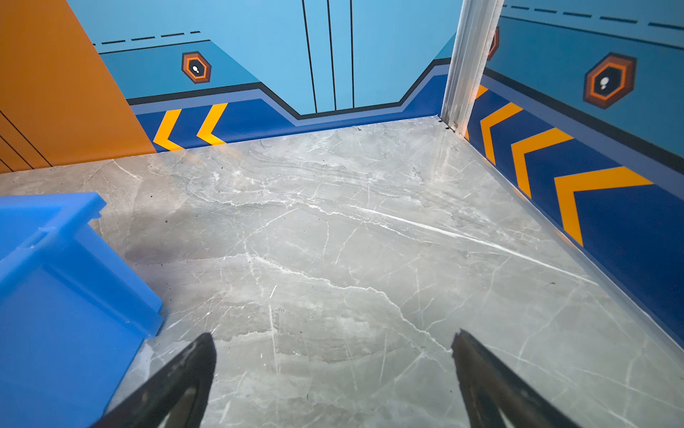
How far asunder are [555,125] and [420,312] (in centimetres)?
28.0

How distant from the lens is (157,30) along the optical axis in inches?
14.04

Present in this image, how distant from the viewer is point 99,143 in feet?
1.469

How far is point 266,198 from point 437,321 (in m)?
0.231

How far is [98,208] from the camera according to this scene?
0.500ft

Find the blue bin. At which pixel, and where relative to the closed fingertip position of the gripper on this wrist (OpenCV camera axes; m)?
(67, 277), offset (-0.151, -0.013, 0.042)

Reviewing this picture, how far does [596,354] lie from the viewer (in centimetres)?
16.5

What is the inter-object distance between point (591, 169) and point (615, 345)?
17.7 centimetres

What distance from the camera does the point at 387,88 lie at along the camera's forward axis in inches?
17.48

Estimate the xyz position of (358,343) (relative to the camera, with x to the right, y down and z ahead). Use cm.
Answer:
(1.8, 9.7, 18.2)

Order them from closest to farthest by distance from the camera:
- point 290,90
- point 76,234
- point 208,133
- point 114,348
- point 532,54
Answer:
point 76,234 → point 114,348 → point 532,54 → point 290,90 → point 208,133

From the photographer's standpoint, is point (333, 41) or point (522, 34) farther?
point (333, 41)

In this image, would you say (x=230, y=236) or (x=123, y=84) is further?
(x=123, y=84)

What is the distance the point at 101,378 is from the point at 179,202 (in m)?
0.204

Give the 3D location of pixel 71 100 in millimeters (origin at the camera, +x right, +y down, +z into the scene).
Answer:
(-441, -167, 399)

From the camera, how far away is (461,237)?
0.802 ft

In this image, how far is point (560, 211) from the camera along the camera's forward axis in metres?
0.300

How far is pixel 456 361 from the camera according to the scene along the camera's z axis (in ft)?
0.305
